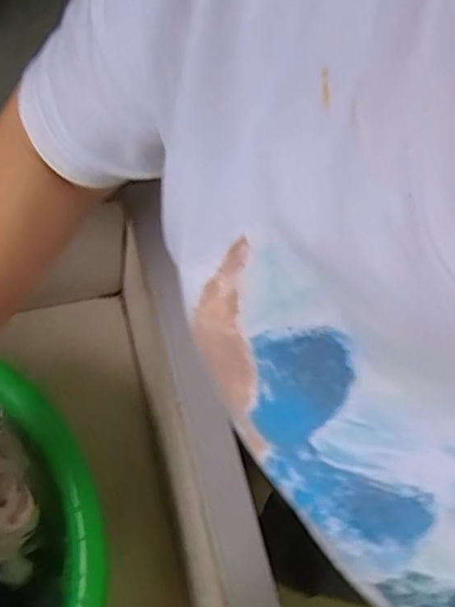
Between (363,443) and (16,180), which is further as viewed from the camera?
(16,180)

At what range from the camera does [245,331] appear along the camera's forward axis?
281 millimetres

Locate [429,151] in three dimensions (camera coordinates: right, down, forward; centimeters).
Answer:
(5.2, -4.0, 18.0)

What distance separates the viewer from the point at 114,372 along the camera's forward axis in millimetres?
678

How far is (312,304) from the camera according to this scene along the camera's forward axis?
0.25 m

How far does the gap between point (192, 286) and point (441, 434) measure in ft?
0.41

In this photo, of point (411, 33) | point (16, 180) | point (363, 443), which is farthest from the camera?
point (16, 180)

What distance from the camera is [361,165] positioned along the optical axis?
0.20 metres

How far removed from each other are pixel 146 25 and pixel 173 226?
87 mm

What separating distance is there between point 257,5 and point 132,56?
0.07m

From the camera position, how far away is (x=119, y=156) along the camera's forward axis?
0.32 metres

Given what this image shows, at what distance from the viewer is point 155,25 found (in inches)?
9.35

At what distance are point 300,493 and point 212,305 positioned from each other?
9.8 centimetres

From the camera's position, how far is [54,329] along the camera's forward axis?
64.9 centimetres

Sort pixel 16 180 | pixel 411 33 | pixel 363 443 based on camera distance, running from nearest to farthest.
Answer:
1. pixel 411 33
2. pixel 363 443
3. pixel 16 180

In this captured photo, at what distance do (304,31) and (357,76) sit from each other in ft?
0.08

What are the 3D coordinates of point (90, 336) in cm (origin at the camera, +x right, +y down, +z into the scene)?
(-15.5, 3.8, 66.4)

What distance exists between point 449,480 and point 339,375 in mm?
53

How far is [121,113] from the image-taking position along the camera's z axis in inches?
11.31

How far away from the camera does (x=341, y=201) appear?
21.0cm

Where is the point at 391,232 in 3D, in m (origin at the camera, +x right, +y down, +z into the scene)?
(0.046, -0.020, 0.195)

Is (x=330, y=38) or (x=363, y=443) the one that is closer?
(x=330, y=38)
